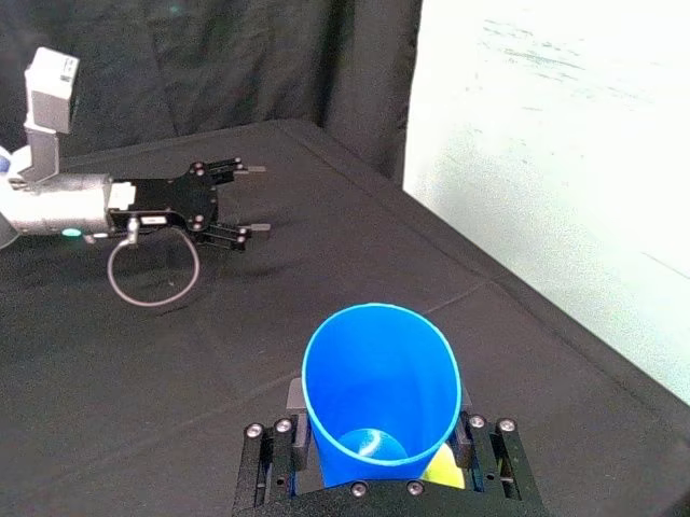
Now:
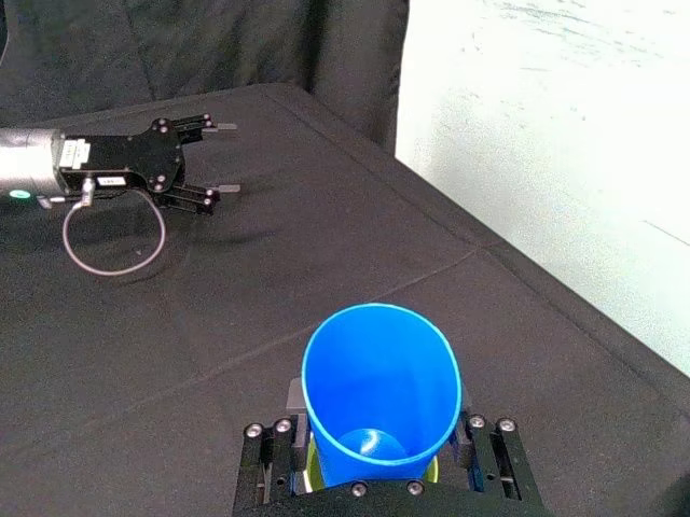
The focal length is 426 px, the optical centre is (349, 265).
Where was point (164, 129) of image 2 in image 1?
[200, 172]
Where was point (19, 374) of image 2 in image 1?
[70, 398]
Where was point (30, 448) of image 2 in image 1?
[85, 467]
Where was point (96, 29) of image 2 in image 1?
[128, 73]
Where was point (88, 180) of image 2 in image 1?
[134, 219]
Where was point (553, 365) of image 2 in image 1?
[559, 391]
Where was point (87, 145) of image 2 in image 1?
[133, 188]
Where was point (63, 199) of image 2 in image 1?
[105, 235]
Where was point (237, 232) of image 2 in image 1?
[262, 264]
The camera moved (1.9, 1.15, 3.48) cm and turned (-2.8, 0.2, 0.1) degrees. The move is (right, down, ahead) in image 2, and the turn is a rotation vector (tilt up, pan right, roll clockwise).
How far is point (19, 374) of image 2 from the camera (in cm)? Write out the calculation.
Same point in image 1: (70, 398)
Lens distortion: small
With the camera's turn undone = (70, 398) rotated by (2.8, -0.2, -0.1) degrees = (72, 376)
Disparity in x = 72 - 19 = 53 px
Pixels from centre = 72 - 349 = -277 px
Depth = (focal length × move right - pixels from centre × move ahead) / disparity = (426 × 1.9 - (-277) × 3.48) / 53 = (809.4 - (-963.96)) / 53 = 1773.36 / 53 = 33.5 cm
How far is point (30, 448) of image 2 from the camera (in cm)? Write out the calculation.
Same point in image 1: (85, 467)
Lens distortion: small
With the camera's turn undone = (85, 467) rotated by (2.8, -0.2, -0.1) degrees = (89, 443)
Disparity in x = 89 - 30 = 59 px
Pixels from centre = 89 - 349 = -260 px
Depth = (focal length × move right - pixels from centre × move ahead) / disparity = (426 × 1.9 - (-260) × 3.48) / 59 = (809.4 - (-904.8)) / 59 = 1714.2 / 59 = 29.1 cm
